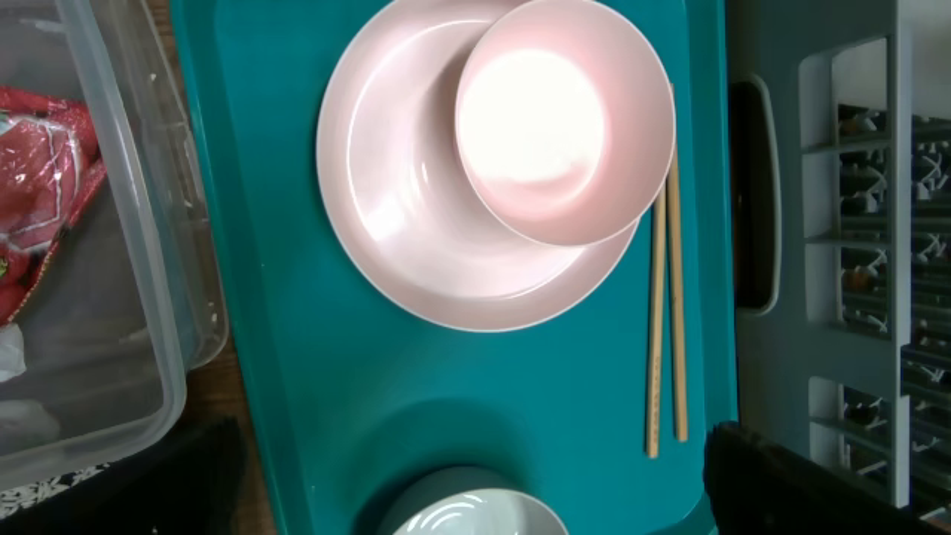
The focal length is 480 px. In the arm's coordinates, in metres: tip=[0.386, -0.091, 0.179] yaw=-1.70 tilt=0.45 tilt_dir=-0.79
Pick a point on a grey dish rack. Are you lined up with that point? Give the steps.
Grey dish rack: at (840, 165)
Spot straight below the gripper: (386, 301)
Gap right in the image ≈ 0.244 m
Gap up in the image ≈ 0.075 m
Image right, in the arm's axes = (cos(yaw), sin(yaw)) = (cos(-1.70), sin(-1.70)) = (-0.129, -0.992)
Image up, in the arm's axes = (-sin(yaw), cos(yaw)) = (0.992, -0.129)
Move = gap right × image right + gap up × image up = 0.244 × (-0.129, -0.992) + 0.075 × (0.992, -0.129) = (0.043, -0.252) m
Target = tip + move = (0.386, -0.091) + (0.043, -0.252) = (0.429, -0.343) m
Distance to move = √(0.043² + (-0.252)²) = 0.256 m
Lined up (within 0.02 m)? 0.256 ≥ 0.02, so no
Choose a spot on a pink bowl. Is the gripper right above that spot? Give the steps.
Pink bowl: at (566, 135)
Spot straight below the gripper: (386, 301)
Gap right in the image ≈ 0.106 m
Gap up in the image ≈ 0.091 m
Image right, in the arm's axes = (cos(yaw), sin(yaw)) = (cos(-1.70), sin(-1.70)) = (-0.129, -0.992)
Image up, in the arm's axes = (-sin(yaw), cos(yaw)) = (0.992, -0.129)
Move = gap right × image right + gap up × image up = 0.106 × (-0.129, -0.992) + 0.091 × (0.992, -0.129) = (0.077, -0.117) m
Target = tip + move = (0.386, -0.091) + (0.077, -0.117) = (0.463, -0.208) m
Distance to move = √(0.077² + (-0.117)²) = 0.140 m
Lined up (within 0.02 m)? 0.140 ≥ 0.02, so no
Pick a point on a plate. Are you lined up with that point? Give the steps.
Plate: at (483, 281)
Spot straight below the gripper: (386, 301)
Gap right in the image ≈ 0.057 m
Gap up in the image ≈ 0.007 m
Image right, in the arm's axes = (cos(yaw), sin(yaw)) = (cos(-1.70), sin(-1.70)) = (-0.129, -0.992)
Image up, in the arm's axes = (-sin(yaw), cos(yaw)) = (0.992, -0.129)
Move = gap right × image right + gap up × image up = 0.057 × (-0.129, -0.992) + 0.007 × (0.992, -0.129) = (0.000, -0.057) m
Target = tip + move = (0.386, -0.091) + (0.000, -0.057) = (0.386, -0.148) m
Distance to move = √(0.000² + (-0.057)²) = 0.057 m
Lined up (within 0.02 m)? 0.057 ≥ 0.02, so no
